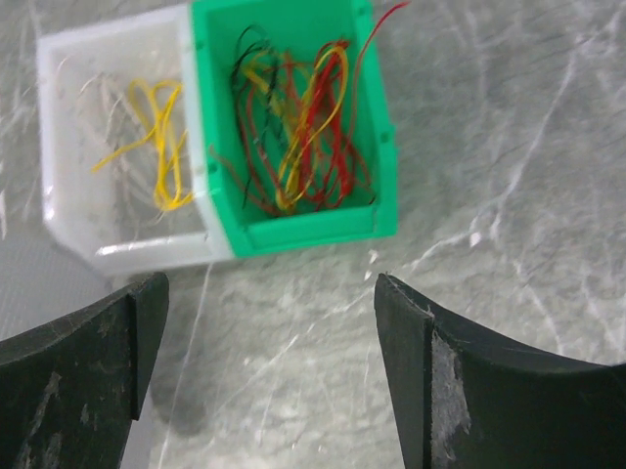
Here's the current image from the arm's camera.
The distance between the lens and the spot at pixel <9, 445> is 0.062m.
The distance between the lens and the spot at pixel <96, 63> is 0.322m.
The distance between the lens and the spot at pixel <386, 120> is 0.270m.
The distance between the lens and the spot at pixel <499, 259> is 0.330m.
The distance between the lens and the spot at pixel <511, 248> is 0.330m.
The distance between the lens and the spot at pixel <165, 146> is 0.356m.
